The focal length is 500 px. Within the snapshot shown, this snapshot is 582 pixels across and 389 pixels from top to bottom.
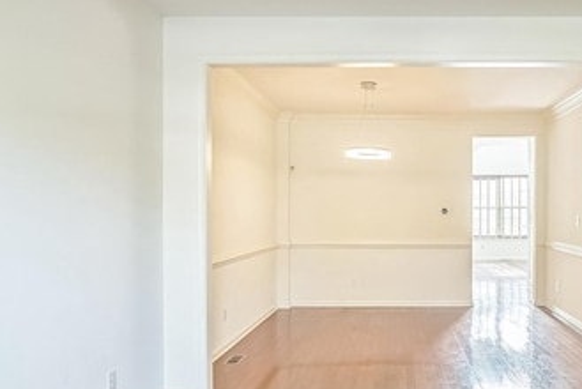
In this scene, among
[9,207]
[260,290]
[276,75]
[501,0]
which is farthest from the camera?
[260,290]

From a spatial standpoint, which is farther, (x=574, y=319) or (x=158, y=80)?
(x=574, y=319)

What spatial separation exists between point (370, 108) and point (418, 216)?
5.29 feet

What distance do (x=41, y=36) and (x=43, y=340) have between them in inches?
53.4

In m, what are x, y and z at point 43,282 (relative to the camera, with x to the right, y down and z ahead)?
(-1.07, 0.40, 2.51)

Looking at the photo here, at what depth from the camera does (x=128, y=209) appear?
322 cm

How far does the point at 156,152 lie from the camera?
359 centimetres

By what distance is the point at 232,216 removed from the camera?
518cm

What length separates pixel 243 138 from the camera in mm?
5527

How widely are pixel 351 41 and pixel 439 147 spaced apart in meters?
3.64

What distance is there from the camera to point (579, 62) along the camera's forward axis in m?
3.12

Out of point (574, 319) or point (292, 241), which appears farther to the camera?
point (292, 241)

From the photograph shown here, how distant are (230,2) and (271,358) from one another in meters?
2.95

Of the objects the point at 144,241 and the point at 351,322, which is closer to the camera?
the point at 144,241

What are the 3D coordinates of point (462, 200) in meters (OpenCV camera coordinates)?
(2.37, 0.09, 6.55)

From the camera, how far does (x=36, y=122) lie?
2485mm

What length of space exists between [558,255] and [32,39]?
5734mm

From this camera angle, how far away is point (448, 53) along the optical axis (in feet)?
10.7

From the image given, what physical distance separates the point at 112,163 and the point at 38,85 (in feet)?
2.14

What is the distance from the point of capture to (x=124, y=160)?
3.20 metres

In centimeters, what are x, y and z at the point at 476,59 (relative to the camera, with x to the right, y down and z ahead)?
(126, -91, 323)

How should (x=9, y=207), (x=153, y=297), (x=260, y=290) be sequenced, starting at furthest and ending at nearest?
(x=260, y=290), (x=153, y=297), (x=9, y=207)

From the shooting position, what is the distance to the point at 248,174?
18.8 feet
